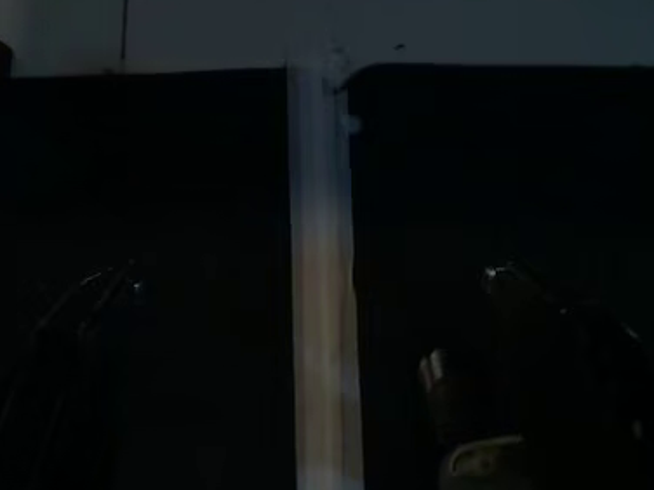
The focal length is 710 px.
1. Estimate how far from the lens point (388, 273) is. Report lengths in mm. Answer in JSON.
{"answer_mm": 676}
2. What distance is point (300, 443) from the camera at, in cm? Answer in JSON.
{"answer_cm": 66.8}
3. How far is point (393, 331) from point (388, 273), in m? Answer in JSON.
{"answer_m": 0.053}
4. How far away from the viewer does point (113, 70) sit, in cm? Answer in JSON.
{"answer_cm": 70.0}
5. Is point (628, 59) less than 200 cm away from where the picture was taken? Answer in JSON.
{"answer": true}
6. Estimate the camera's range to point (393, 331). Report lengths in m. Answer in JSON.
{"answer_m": 0.673}
